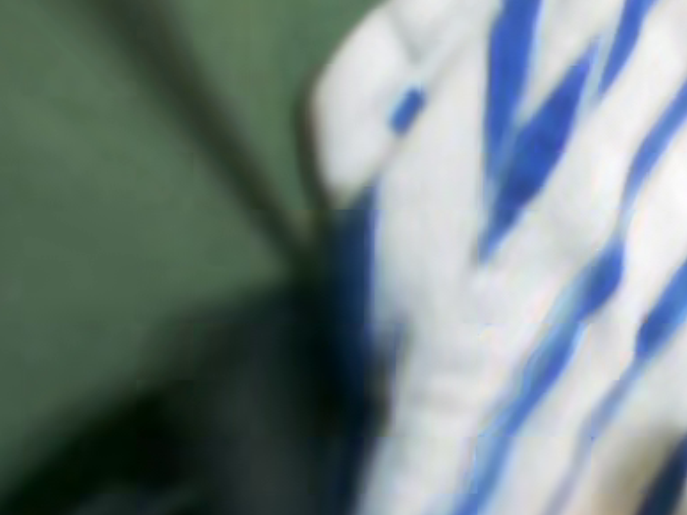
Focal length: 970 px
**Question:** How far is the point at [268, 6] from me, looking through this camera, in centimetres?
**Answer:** 11.5 centimetres.

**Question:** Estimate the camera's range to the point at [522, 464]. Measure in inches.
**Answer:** 4.7 inches.

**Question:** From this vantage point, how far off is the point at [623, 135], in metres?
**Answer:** 0.126 metres.

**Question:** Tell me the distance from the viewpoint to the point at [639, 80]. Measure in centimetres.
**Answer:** 12.7 centimetres.

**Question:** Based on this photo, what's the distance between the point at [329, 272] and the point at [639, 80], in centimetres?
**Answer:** 4.9 centimetres.

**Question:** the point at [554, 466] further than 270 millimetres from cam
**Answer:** No.

